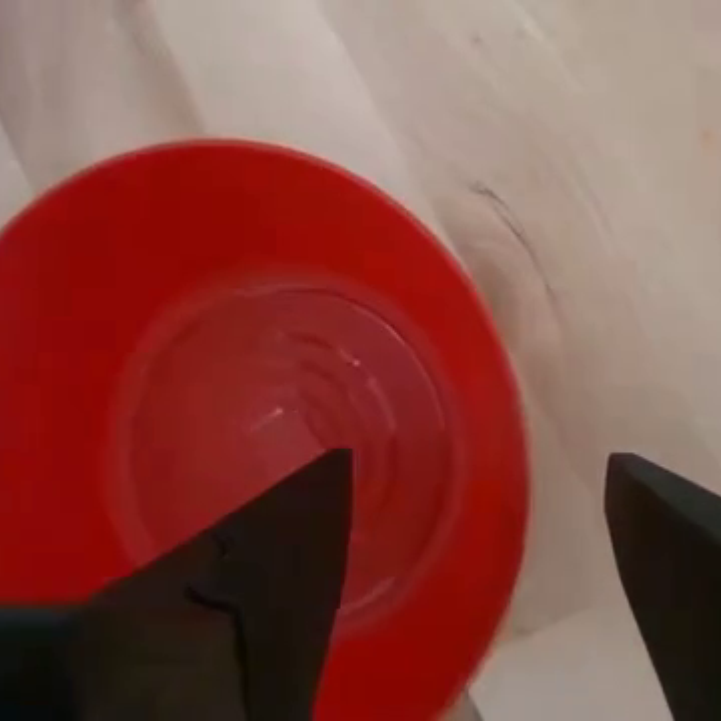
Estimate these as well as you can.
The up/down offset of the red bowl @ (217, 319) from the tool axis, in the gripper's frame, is 13 millimeters up.
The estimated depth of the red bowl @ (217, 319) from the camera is 150 millimeters.
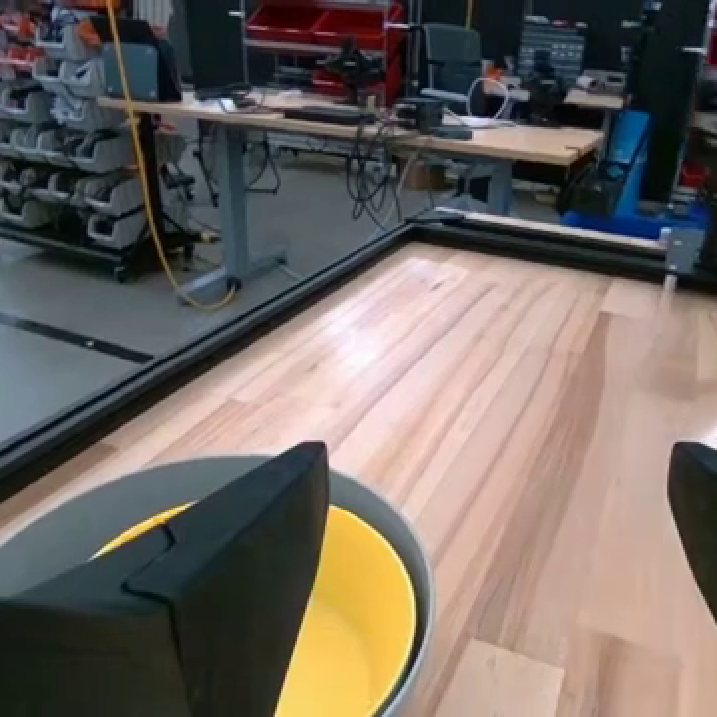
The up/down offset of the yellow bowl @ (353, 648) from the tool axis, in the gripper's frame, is 133 millimeters down.
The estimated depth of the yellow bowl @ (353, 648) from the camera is 249 millimeters.
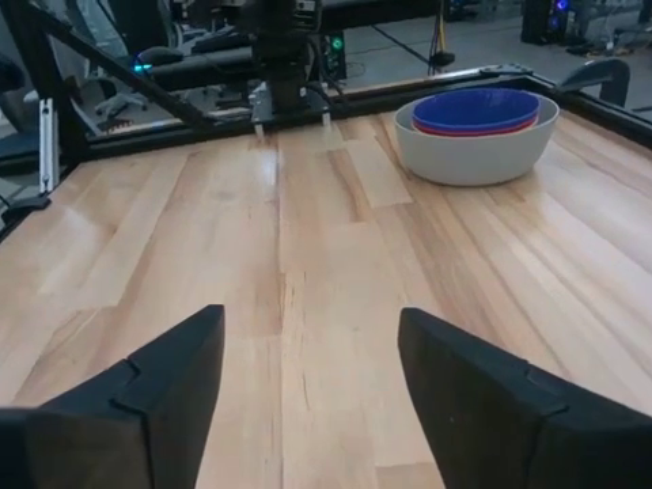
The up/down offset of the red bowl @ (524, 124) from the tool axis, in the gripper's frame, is 19 millimeters up.
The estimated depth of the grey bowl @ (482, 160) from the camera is 420 millimeters.
